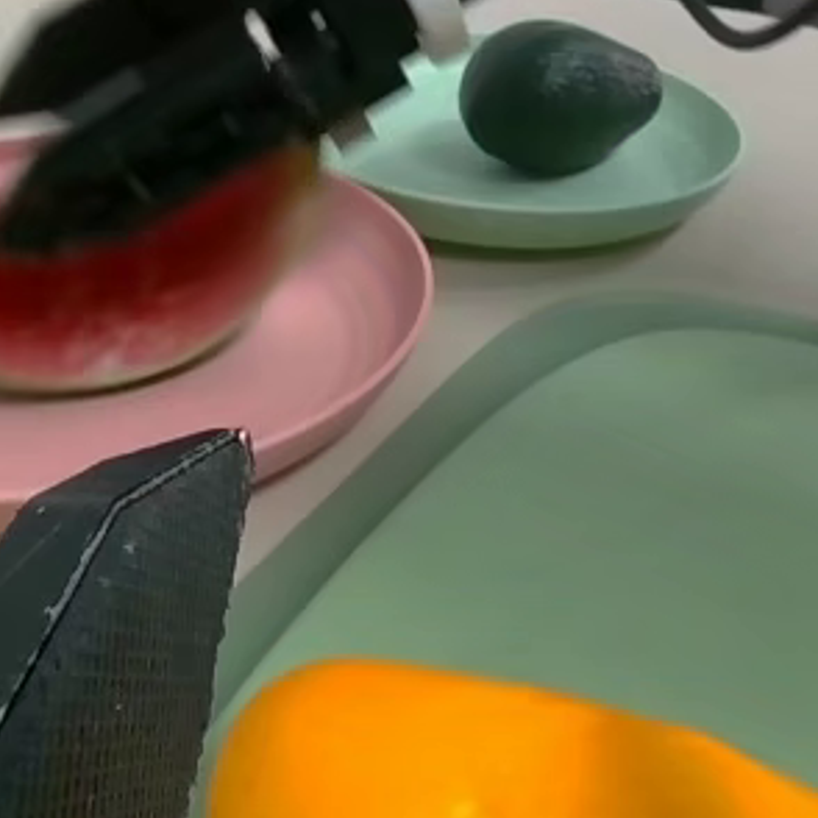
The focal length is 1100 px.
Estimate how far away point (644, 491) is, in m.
0.27
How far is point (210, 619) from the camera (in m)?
0.09
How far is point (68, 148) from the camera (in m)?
0.24
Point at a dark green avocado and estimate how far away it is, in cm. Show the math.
Pixel: (557, 95)
Edges: (518, 175), (590, 30)
Span in the image = sqrt((590 - 518)^2 + (175 - 30)^2) = 162 px
Physical span ≈ 6.0 cm
Depth = focal length * physical span / span in the image = 1100 * 6.0 / 162 = 40.7 cm
